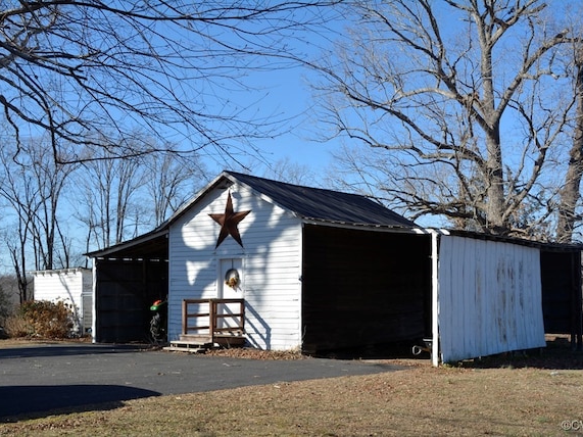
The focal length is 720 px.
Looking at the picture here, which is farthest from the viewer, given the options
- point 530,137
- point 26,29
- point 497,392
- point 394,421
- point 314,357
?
point 530,137

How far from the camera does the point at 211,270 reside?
1925 cm

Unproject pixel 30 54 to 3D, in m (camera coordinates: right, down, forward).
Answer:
(-2.24, -1.40, 6.18)

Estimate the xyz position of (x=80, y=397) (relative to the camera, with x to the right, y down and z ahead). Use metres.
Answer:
(-2.94, 2.49, 10.05)

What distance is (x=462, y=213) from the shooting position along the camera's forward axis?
2903cm

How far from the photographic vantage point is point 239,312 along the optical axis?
18372 mm

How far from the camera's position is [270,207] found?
18.0m

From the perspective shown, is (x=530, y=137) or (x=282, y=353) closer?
(x=282, y=353)

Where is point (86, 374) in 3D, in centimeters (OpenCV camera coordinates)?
(-370, 281, 1303)

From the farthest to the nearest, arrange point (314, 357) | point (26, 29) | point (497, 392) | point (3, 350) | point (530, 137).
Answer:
point (530, 137)
point (3, 350)
point (314, 357)
point (497, 392)
point (26, 29)

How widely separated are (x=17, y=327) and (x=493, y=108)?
2013 centimetres

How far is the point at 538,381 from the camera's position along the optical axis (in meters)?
12.3

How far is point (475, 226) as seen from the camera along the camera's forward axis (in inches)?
1160

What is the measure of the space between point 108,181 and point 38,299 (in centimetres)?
1702

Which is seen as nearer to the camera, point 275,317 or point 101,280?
point 275,317

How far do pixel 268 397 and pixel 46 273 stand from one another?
76.2 feet

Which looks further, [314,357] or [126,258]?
[126,258]

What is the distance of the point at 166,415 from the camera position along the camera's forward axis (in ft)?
27.6

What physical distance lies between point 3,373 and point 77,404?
190 inches

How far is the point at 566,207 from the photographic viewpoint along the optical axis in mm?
26252

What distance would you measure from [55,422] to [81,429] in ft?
2.10

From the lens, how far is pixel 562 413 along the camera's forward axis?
927cm

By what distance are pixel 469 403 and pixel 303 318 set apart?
298 inches
